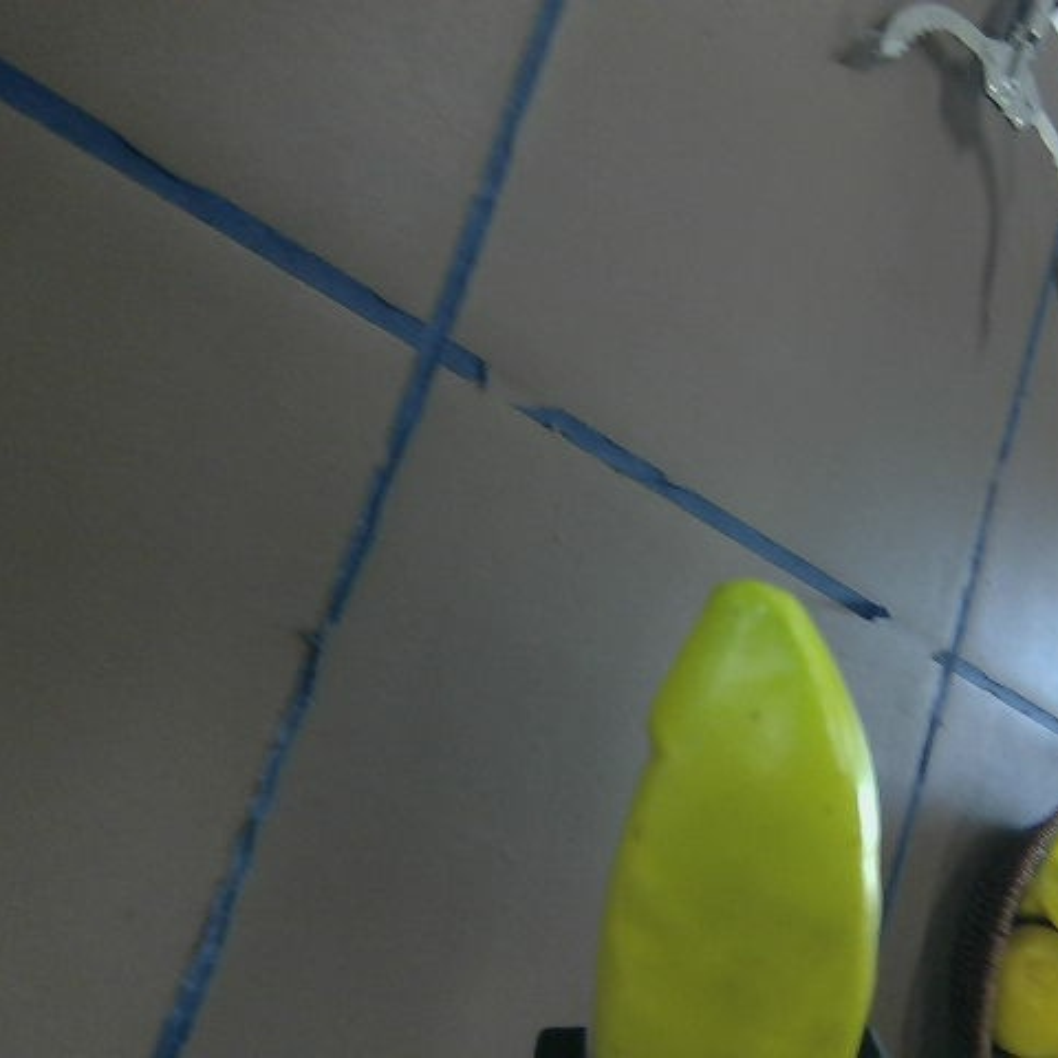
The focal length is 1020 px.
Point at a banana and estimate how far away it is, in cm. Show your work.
Pixel: (737, 953)
Opposite edges: (632, 816), (878, 835)
Span in the image = √((878 - 632)² + (835 - 816)²) = 247 px
Actual span ≈ 3.1 cm
Depth = focal length · actual span / span in the image = 1020 · 3.1 / 247 = 12.8 cm
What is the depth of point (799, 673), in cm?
13.8
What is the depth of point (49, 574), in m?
0.286
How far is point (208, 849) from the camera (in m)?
0.323
